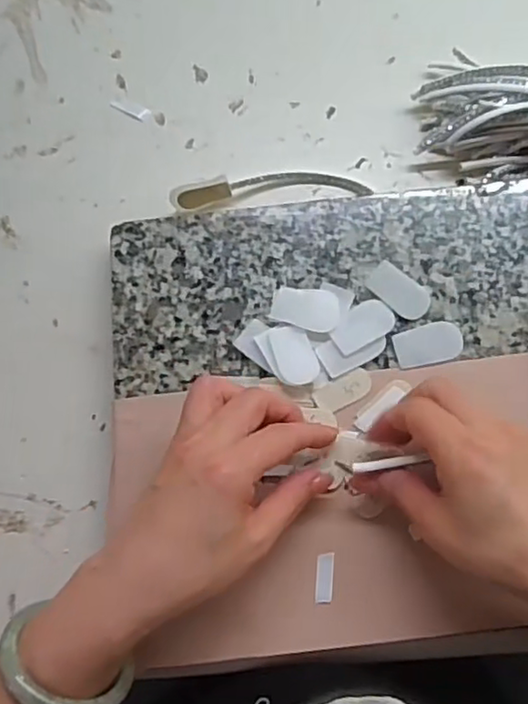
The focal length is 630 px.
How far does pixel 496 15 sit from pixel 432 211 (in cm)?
18.3

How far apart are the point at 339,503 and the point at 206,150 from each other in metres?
0.27

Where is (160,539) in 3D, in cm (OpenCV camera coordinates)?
(-4.7, 8.9, 30.6)

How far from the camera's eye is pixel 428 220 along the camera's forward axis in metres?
0.41

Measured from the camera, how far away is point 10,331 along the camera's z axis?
45.9 cm

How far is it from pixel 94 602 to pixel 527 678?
1.079ft

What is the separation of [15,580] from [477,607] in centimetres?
28.7

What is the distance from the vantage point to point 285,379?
383 millimetres

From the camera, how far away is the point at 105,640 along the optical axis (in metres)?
0.30

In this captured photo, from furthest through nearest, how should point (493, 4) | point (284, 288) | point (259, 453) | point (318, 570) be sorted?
point (493, 4) > point (284, 288) > point (318, 570) > point (259, 453)

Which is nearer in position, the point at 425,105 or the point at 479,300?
the point at 479,300

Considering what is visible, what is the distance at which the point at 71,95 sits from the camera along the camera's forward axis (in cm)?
49.6

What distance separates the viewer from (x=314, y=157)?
0.46m

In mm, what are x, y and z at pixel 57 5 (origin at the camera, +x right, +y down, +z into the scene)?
(-160, -276, 518)

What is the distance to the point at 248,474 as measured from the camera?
1.030 feet

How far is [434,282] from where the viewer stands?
0.40m

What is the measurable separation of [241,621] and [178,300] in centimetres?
20.1

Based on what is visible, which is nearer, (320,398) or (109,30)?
(320,398)

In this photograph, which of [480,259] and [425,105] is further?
[425,105]

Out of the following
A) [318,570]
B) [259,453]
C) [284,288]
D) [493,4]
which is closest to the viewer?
[259,453]

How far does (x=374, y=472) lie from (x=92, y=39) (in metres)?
0.40

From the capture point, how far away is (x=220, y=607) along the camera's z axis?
0.36m

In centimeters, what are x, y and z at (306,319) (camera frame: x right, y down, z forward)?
(2.9, -2.1, 40.2)
